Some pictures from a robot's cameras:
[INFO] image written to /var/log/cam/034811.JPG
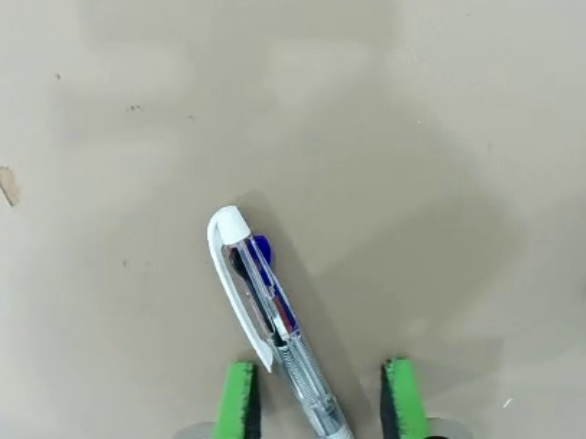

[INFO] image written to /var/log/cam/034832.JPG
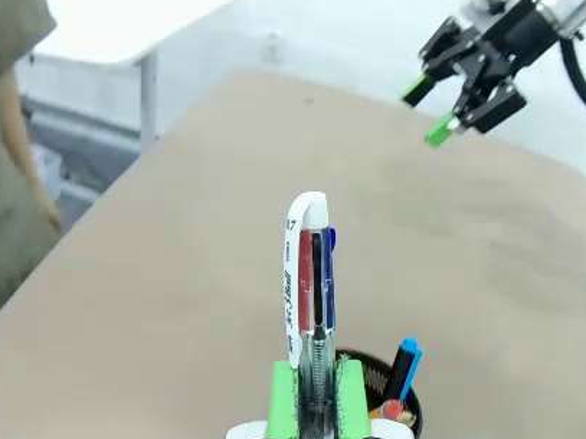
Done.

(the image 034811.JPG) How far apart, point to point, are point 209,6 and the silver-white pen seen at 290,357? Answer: 9.7 cm
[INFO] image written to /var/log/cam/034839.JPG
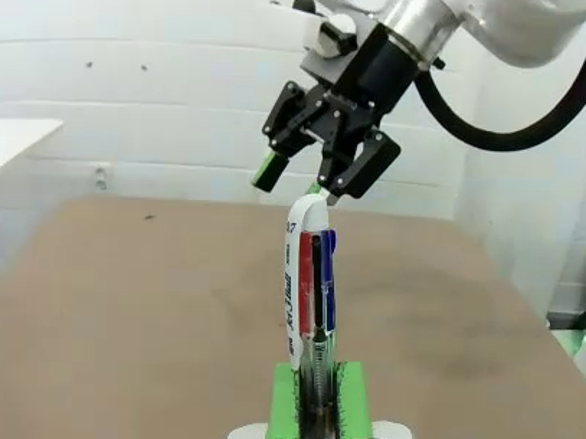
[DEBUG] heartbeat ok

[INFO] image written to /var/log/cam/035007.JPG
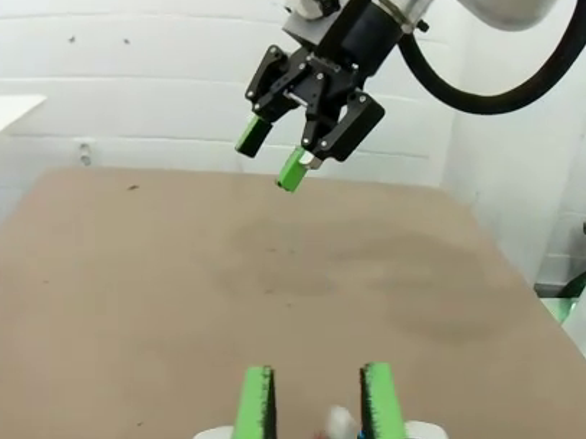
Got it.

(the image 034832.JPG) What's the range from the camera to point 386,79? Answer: I'd say 172.0 cm.
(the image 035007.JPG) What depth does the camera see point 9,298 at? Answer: Looks like 41.3 cm.
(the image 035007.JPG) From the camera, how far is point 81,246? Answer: That's 50.5 cm.
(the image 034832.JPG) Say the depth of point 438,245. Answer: 54.8 cm from the camera.
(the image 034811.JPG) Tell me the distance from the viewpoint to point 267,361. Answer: That's 14.7 cm.
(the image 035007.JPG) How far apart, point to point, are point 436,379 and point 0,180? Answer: It's about 172.4 cm.
